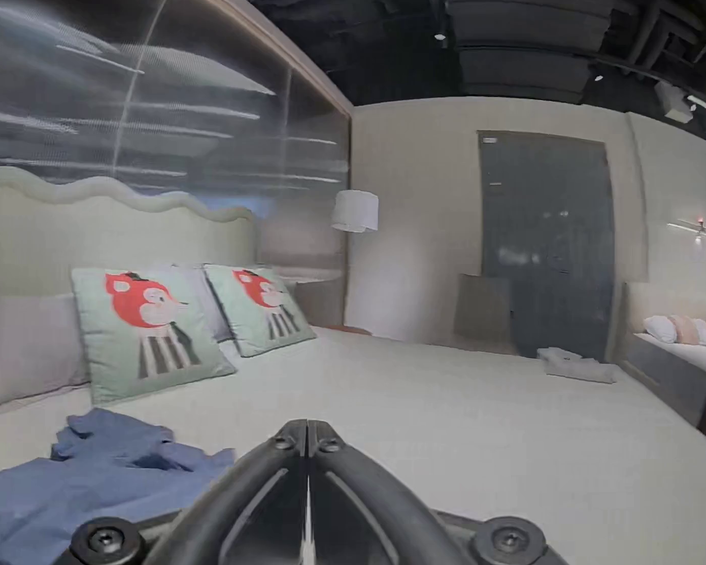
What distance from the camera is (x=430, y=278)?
9.122ft

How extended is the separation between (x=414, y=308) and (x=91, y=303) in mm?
2642

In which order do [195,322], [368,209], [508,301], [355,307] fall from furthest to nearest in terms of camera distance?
[355,307]
[368,209]
[508,301]
[195,322]

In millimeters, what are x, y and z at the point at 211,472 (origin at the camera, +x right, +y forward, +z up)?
(-205, 334, -286)

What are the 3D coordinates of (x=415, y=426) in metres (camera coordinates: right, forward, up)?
(0.141, 0.562, -0.303)

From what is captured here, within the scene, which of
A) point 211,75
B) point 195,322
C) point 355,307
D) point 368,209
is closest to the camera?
point 195,322

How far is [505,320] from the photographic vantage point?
175.6cm

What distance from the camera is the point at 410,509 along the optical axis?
0.185 feet

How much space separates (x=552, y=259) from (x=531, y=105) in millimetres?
1612

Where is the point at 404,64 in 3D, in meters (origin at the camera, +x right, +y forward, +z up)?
(0.687, 2.794, 2.571)

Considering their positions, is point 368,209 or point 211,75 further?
point 368,209

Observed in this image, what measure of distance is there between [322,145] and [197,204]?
5.376 ft

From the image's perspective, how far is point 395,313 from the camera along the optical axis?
288.6 cm

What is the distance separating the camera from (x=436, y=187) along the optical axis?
275.3cm

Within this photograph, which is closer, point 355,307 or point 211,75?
point 211,75

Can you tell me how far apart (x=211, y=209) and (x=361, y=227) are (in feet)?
4.207

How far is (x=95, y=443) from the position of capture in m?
0.298

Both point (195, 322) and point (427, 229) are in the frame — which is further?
point (427, 229)

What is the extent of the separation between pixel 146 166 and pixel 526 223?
296.0 cm

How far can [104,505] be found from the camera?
200mm

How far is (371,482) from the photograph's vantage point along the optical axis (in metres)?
0.068

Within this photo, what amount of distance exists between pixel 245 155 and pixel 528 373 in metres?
1.849

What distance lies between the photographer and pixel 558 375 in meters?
0.859
